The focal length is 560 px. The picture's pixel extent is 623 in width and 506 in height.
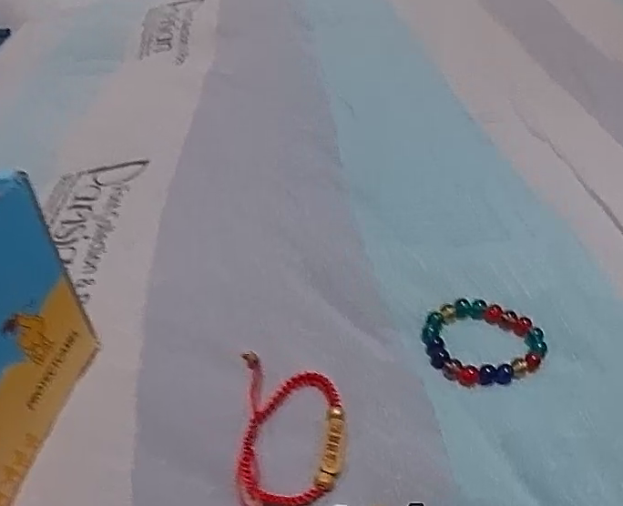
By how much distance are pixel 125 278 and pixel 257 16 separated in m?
0.65

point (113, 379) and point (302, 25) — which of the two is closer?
point (113, 379)

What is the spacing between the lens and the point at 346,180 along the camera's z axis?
44.8cm

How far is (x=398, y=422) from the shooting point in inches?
9.94

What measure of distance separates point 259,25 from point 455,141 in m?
0.49

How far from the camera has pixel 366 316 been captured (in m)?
0.32

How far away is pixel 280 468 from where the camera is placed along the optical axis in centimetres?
23.5

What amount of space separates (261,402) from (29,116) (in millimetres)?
637

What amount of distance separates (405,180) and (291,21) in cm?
52.8

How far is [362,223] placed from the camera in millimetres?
396

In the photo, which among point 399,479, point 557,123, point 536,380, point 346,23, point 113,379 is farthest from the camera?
point 346,23

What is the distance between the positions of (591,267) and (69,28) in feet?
3.25

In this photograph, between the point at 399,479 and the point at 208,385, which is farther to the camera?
the point at 208,385

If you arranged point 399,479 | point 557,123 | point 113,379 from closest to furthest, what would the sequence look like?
point 399,479 < point 113,379 < point 557,123

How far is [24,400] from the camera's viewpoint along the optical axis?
246 millimetres

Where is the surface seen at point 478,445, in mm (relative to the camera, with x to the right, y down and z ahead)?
(77, 88, 240)

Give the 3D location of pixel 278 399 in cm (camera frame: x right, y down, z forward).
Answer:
(-1.7, 7.0, 26.4)

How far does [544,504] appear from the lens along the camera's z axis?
8.35 inches

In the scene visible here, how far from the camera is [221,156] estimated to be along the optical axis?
0.51 metres

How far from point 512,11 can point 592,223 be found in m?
0.65

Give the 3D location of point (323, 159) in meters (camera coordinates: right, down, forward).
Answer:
(0.009, -0.081, 0.482)

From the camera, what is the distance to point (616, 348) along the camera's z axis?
0.28 metres

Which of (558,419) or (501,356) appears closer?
(558,419)
